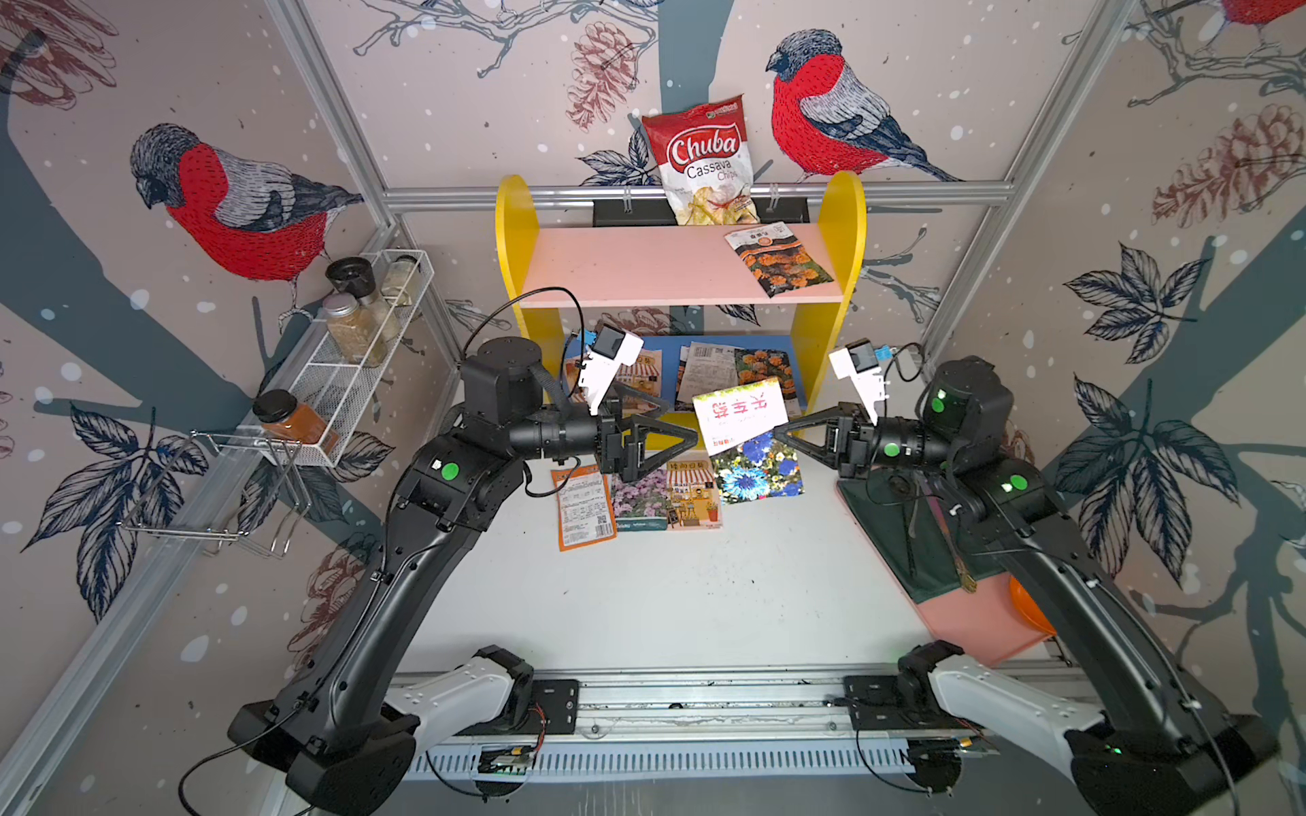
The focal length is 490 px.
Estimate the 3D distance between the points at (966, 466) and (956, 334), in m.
0.800
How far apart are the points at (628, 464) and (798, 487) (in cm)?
23.0
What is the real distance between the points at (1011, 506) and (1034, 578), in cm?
6.4
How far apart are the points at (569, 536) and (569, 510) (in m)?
0.054
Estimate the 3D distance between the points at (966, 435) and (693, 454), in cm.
26.9
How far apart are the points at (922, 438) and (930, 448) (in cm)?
1.3
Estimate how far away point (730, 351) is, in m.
1.028
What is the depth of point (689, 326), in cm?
124.5
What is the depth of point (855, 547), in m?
0.909
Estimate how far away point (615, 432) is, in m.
0.486
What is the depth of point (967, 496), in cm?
47.9
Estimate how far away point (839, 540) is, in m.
0.921
